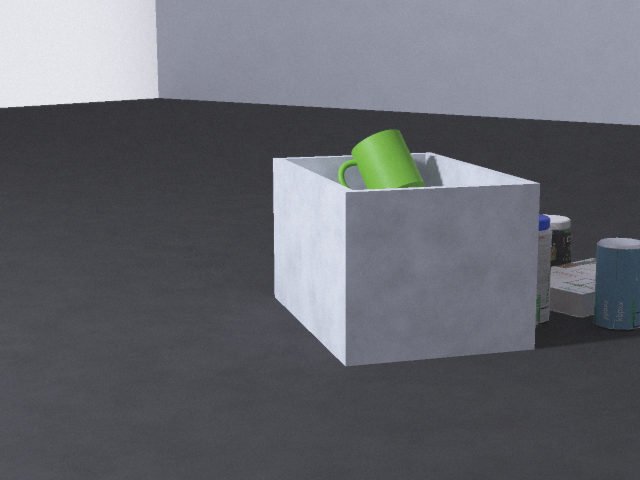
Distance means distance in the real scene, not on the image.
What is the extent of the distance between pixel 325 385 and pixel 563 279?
545 mm

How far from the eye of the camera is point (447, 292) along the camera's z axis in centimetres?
138.9

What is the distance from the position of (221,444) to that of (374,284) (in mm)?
336

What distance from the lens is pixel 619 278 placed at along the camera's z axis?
4.935 feet

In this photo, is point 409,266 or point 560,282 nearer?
point 409,266

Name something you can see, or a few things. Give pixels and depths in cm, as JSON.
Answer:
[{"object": "mug", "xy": [383, 162], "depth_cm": 162.7}]

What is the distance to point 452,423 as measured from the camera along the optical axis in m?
1.169

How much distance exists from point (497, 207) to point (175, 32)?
5605mm

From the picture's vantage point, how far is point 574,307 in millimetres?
1604

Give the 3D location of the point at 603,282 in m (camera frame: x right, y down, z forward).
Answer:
(0.394, 0.059, 1.519)

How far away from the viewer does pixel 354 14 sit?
18.971 ft

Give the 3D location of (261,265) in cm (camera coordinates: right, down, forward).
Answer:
(-10.5, 4.6, 196.1)

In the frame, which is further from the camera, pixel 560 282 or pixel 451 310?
pixel 560 282

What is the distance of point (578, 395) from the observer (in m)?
1.256

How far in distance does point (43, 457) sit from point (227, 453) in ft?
0.594

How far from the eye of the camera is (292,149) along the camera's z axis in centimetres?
388.1

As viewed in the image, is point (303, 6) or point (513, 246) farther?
point (303, 6)

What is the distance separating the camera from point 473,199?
137.6 cm
